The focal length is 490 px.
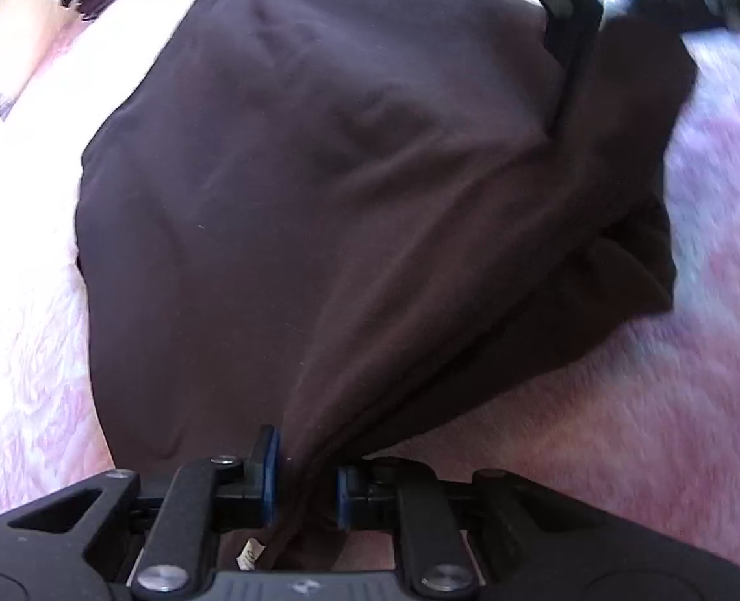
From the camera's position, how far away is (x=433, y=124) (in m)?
0.167

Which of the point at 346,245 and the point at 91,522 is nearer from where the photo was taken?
the point at 91,522

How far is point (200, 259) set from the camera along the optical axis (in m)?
0.221

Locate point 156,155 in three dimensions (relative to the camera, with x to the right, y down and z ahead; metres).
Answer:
(-0.135, -0.096, 0.282)

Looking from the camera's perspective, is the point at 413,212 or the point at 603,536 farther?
the point at 413,212

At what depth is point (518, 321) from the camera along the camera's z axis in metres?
0.135

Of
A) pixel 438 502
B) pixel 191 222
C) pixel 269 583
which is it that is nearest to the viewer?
pixel 269 583

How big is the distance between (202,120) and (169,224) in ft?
0.227

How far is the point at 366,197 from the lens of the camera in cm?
17.8

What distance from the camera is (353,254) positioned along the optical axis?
17.4 centimetres

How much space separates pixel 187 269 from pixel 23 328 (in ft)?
0.886

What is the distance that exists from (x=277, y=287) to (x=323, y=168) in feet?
0.175

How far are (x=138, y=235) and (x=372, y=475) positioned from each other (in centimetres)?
22.6

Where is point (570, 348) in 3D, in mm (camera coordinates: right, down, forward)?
(59, 13, 132)

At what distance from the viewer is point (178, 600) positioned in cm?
5.2

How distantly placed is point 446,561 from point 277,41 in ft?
0.865

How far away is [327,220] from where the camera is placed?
0.615 ft

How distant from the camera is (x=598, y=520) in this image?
7.2 centimetres

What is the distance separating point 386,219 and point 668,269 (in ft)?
0.313

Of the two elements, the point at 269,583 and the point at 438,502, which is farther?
the point at 438,502

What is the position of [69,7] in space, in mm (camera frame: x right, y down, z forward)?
(-595, -626, 724)

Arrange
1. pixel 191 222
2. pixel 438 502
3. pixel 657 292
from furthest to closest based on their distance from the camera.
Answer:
1. pixel 191 222
2. pixel 657 292
3. pixel 438 502

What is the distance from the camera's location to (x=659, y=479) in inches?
3.99
